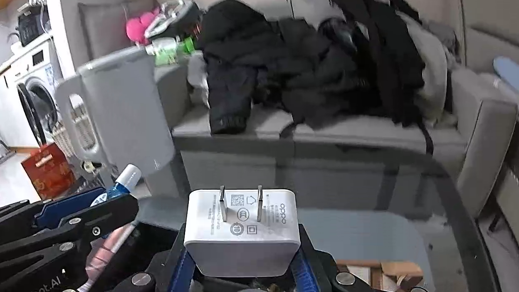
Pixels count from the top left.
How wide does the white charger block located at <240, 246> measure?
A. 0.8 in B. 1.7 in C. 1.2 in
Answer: B
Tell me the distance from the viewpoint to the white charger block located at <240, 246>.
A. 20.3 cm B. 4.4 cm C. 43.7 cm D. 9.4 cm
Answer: D
